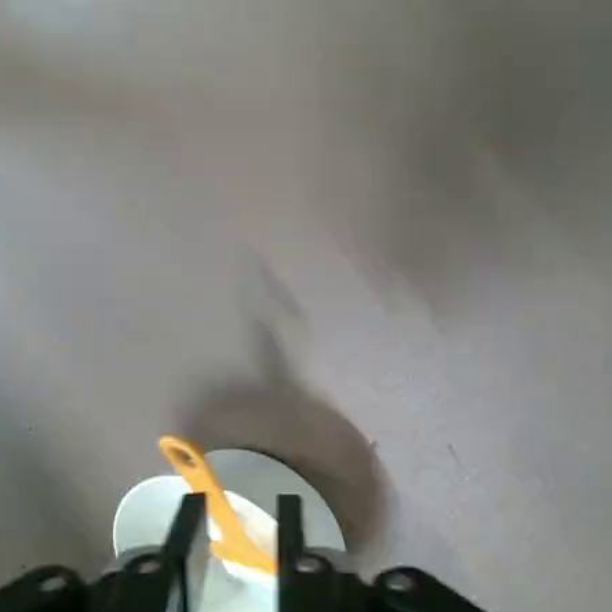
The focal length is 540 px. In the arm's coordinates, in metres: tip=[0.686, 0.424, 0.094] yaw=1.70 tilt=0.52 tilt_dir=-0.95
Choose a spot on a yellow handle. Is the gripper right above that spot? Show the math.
Yellow handle: pixel (235, 547)
Going straight down, the gripper lands at: (345, 395)
Gap right in the image ~ -0.032 m
Gap up in the image ~ -0.060 m
Image right, in the arm's axes = (cos(yaw), sin(yaw)) = (cos(1.70), sin(1.70)) = (-0.129, 0.992)
Image up, in the arm's axes = (-sin(yaw), cos(yaw)) = (-0.992, -0.129)
Move = gap right * image right + gap up * image up = -0.032 * (-0.129, 0.992) + (-0.060) * (-0.992, -0.129) = (0.064, -0.024) m
New position = tip + move = (0.686, 0.424) + (0.064, -0.024) = (0.750, 0.400) m
Distance to move = sqrt(0.064**2 + (-0.024)**2) = 0.068 m
Lined up (within 0.02 m)? 0.068 >= 0.02, so no
